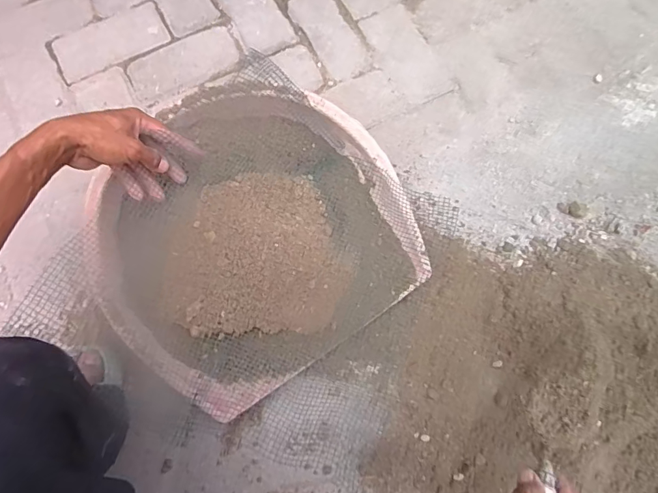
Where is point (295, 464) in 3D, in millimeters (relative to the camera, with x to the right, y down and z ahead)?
(-47, 301, 608)

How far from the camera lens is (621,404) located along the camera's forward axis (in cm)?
62.1

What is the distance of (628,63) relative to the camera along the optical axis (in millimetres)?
820

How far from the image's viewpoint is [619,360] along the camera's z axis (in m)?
0.635

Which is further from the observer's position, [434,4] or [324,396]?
[434,4]

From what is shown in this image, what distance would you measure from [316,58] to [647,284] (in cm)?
65.2

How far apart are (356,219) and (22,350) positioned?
1.546 ft

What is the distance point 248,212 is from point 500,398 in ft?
1.488

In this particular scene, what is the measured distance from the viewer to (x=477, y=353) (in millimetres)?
655

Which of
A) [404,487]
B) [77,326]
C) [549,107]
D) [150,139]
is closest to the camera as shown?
[150,139]

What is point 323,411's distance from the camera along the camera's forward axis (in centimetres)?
62.8

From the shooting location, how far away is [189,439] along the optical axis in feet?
1.999

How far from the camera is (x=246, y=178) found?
60.5cm

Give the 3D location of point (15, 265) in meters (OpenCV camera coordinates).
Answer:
(-0.520, 0.031, 0.717)

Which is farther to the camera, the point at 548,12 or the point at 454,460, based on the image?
the point at 548,12

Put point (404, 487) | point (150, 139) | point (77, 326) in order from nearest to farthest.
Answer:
point (150, 139), point (404, 487), point (77, 326)

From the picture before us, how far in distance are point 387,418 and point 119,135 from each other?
50.4 cm

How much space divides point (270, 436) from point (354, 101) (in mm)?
573

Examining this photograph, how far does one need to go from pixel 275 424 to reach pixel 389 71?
633 mm

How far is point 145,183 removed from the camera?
21.39 inches

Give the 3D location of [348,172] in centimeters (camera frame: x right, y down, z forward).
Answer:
(3.0, -11.6, 68.2)

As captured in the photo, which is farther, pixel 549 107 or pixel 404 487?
pixel 549 107

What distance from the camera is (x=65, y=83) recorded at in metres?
0.778
